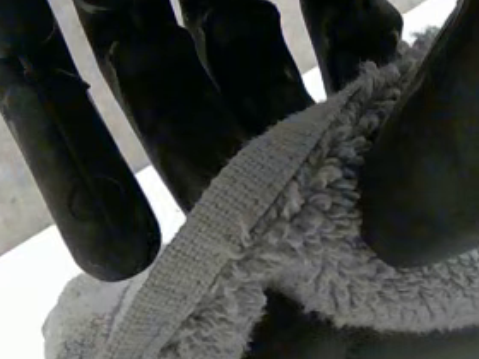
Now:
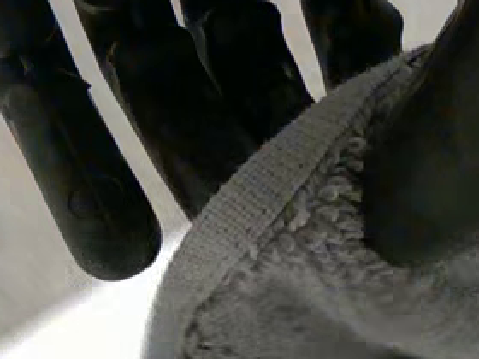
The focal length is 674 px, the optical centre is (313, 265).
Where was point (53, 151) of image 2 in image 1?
on the gripper
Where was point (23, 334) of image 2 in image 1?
out of view
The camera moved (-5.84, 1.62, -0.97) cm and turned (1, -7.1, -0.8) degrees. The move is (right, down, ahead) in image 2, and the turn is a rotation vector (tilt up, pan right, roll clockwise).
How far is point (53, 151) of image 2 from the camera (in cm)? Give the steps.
Same point in image 1: it moves with the camera, so can't triangulate
Depth ~ 12.1 cm
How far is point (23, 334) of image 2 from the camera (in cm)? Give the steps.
Same point in image 1: out of view, so can't triangulate
Depth ~ 60.4 cm
